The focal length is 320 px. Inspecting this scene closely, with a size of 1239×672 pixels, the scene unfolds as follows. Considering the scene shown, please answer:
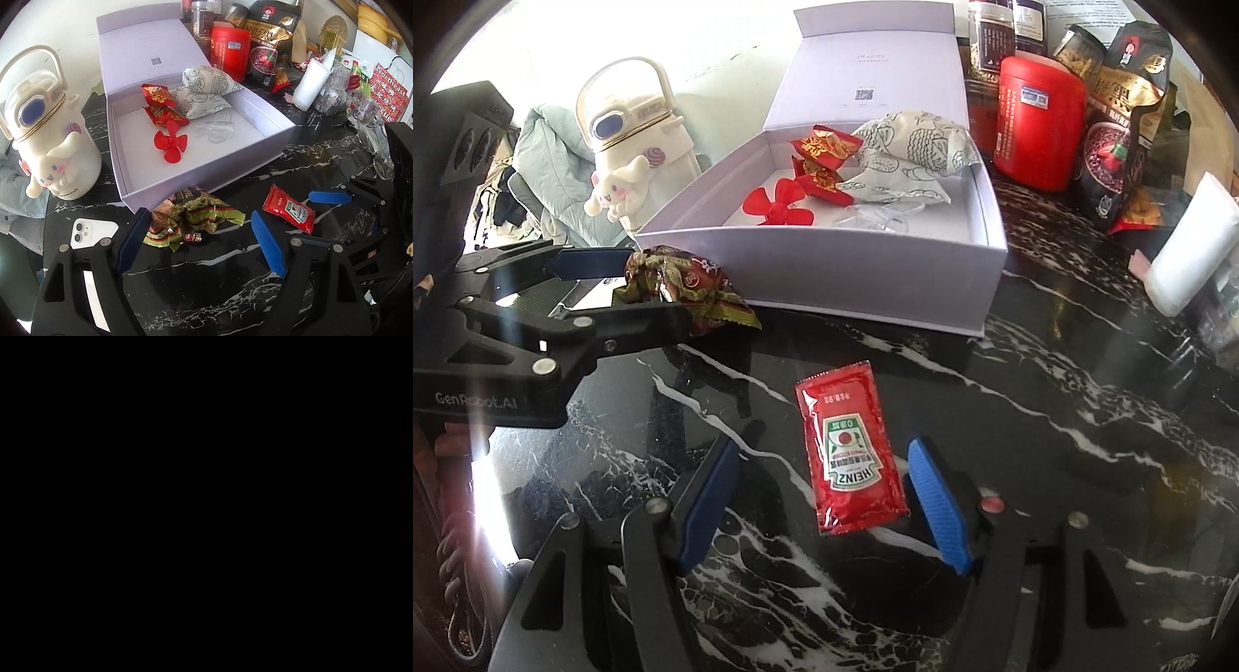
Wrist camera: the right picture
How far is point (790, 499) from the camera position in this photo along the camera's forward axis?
0.130 metres

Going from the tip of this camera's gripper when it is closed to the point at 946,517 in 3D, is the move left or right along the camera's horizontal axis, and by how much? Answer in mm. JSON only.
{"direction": "right", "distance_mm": 33}

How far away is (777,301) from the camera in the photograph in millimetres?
193

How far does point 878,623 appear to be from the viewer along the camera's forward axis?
93mm

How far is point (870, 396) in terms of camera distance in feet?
0.485

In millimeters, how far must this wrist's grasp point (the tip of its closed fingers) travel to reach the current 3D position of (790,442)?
24

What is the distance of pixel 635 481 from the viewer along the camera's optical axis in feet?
0.463

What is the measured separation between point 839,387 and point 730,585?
10.8 centimetres

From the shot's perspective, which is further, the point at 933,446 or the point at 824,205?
the point at 824,205

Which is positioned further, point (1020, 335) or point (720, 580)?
point (1020, 335)

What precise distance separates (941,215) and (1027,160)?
157 mm

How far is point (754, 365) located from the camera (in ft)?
0.572

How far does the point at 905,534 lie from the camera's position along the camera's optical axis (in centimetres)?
11.4

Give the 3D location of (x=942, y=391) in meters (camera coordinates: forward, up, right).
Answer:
(0.149, -0.017, 0.059)

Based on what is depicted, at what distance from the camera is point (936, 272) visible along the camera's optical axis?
0.457 feet

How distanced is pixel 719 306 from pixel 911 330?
0.111 m

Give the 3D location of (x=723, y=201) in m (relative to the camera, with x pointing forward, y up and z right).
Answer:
(0.260, 0.146, -0.093)

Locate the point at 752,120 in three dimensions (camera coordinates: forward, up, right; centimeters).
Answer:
(61.1, 58.7, -17.5)

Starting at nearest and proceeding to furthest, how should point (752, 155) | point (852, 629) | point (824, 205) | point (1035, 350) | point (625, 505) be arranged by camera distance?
point (852, 629) → point (625, 505) → point (1035, 350) → point (824, 205) → point (752, 155)

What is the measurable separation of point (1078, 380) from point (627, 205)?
1.156 ft

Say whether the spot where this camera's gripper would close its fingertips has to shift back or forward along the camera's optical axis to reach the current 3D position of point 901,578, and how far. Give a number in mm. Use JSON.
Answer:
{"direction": "back", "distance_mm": 26}

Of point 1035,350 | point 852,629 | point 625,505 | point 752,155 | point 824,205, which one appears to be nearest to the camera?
point 852,629

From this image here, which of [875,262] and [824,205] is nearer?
[875,262]

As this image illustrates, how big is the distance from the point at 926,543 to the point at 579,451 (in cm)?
20.7

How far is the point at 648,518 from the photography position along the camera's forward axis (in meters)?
0.065

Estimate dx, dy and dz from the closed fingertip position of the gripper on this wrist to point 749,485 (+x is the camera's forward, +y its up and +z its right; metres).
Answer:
(0.007, -0.022, -0.035)

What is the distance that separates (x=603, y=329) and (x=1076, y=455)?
0.697ft
